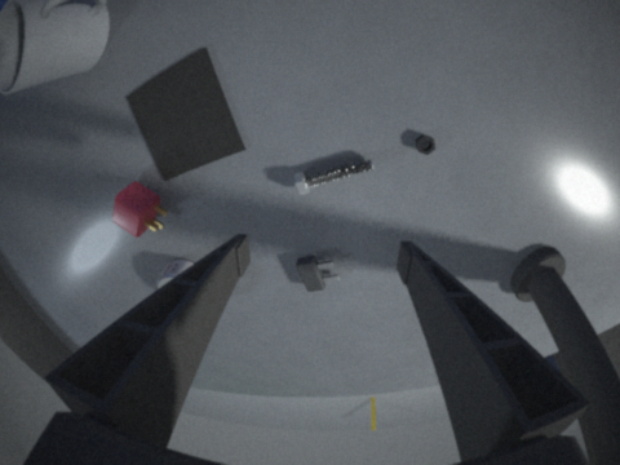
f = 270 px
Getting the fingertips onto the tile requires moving 5 in to the left, 3 in up and 4 in forward.
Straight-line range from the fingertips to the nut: 6 in.
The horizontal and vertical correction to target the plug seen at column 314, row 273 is 0 in to the left and 4 in down.
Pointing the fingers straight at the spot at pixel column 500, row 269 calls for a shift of 9 in to the right and 4 in down.
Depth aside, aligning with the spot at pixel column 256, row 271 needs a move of 3 in to the left and 4 in down.
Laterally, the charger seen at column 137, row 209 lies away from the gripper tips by 8 in to the left.
